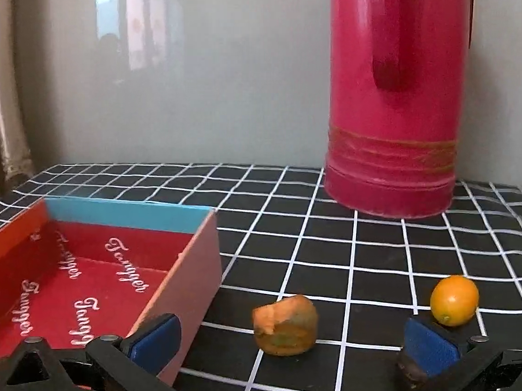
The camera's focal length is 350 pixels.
Along the image's vertical axis, the orange fruit chunk is displaced from the tall red thermos in this direction: down.
Horizontal move in the image needed to bring the orange fruit chunk to the dark fruit at pixel (407, 369): right.
The photo shows the tall red thermos, relative to the red box at pixel (197, 275), on the right.
To sit at the horizontal centre of the frame, the small round orange at pixel (453, 300) should move left.
the depth move for the tall red thermos to reach the dark fruit at pixel (407, 369), relative to the camera, is closer
the on-screen vertical direction for getting the dark fruit at pixel (407, 369) to the tall red thermos is up
For the dark fruit at pixel (407, 369) versus the small round orange at pixel (453, 300) in the camera frame, the vertical direction is down.
